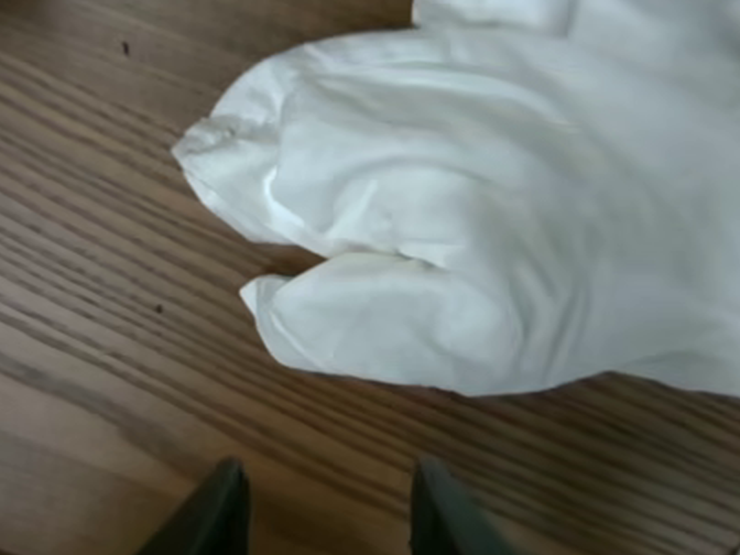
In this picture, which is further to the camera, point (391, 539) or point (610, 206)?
point (391, 539)

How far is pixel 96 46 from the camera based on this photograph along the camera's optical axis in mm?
201

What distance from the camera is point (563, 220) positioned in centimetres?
21.1

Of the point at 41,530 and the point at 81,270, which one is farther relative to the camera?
the point at 41,530

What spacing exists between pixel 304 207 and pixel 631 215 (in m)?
0.116

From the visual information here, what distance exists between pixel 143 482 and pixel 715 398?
244mm

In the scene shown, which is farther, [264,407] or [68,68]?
[264,407]

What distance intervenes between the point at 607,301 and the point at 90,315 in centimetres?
19.7

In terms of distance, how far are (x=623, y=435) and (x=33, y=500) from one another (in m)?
0.259

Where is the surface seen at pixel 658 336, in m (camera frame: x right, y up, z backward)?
(0.108, -0.022, -0.230)

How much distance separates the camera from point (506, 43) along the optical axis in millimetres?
203

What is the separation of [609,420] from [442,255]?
11.2 cm

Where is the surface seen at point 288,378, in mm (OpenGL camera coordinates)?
(-34, -41, -242)

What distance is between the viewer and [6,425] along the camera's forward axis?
24.4 cm

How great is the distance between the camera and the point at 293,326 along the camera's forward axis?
21.4cm

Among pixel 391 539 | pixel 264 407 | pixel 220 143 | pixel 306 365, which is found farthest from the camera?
pixel 391 539

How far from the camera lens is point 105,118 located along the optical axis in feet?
0.684

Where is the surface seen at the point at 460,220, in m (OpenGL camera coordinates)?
(0.030, 0.019, -0.201)

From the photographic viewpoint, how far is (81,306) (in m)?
0.230

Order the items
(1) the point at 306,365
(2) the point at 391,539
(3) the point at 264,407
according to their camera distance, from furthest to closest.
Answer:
(2) the point at 391,539 > (3) the point at 264,407 > (1) the point at 306,365

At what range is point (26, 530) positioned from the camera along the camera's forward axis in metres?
0.261

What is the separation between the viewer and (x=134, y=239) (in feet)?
0.729

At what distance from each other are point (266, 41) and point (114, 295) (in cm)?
11.3
